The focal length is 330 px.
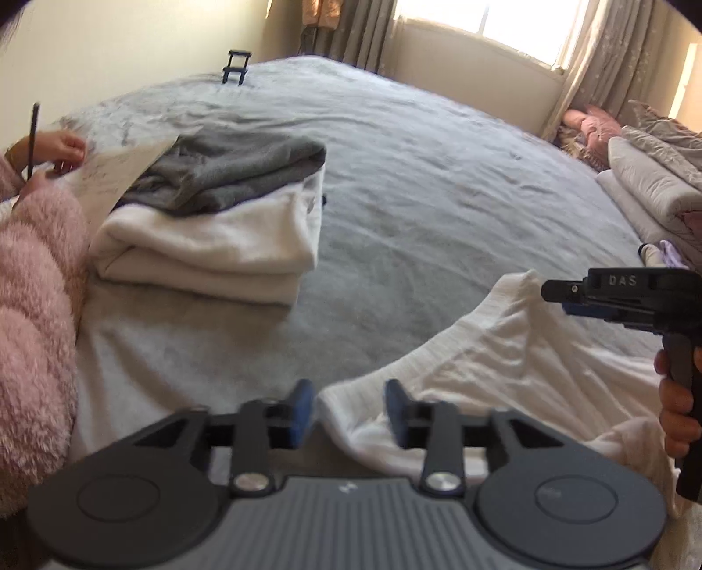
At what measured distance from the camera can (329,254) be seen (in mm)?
275

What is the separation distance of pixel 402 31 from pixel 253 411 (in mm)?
2707

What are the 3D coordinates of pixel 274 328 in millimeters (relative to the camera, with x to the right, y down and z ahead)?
(-47, 13, 212)

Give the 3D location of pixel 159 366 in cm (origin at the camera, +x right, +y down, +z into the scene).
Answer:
(-11.2, 3.4, 17.1)

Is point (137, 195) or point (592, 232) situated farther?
point (592, 232)

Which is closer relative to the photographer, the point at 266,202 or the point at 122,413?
the point at 122,413

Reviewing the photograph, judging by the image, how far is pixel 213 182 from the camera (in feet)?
0.73

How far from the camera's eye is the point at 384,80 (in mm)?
1249

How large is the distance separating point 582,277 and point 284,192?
393mm

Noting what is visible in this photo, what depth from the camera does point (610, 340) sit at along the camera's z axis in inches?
11.14

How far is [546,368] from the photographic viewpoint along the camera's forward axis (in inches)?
8.37

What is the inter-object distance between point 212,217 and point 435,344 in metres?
0.18

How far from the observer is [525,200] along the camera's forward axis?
0.50 meters

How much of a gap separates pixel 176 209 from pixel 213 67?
6.417 ft

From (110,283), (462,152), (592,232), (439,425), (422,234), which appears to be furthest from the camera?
(462,152)

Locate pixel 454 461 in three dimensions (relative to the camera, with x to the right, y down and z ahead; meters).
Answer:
(0.025, 0.035, 0.067)

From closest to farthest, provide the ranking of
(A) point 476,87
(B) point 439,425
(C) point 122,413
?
(B) point 439,425 < (C) point 122,413 < (A) point 476,87

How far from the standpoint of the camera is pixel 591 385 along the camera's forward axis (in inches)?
8.27

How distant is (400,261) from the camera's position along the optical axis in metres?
0.29

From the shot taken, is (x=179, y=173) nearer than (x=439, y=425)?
No

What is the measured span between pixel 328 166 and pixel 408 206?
12.1 centimetres

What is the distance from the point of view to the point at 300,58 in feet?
4.05

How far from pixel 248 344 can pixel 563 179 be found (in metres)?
0.98
